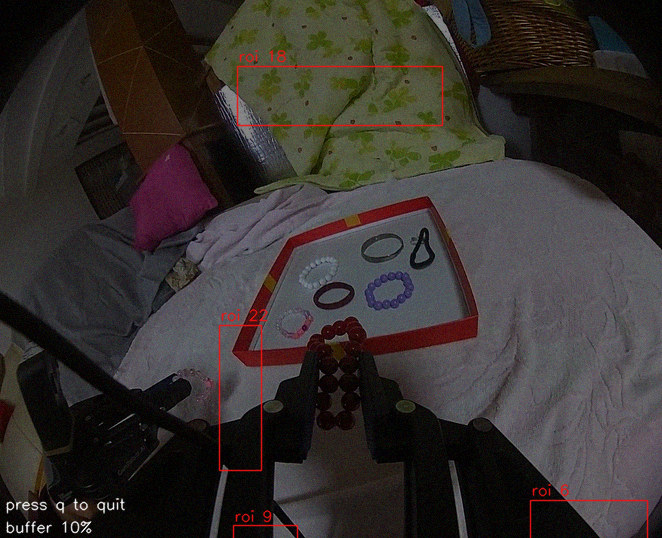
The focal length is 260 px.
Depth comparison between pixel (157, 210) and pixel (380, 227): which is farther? pixel (157, 210)
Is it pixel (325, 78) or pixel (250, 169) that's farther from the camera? pixel (250, 169)
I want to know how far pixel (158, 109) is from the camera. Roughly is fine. 66 cm
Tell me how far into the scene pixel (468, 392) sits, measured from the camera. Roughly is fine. 17 cm
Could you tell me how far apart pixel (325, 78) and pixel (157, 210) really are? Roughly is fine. 76 cm
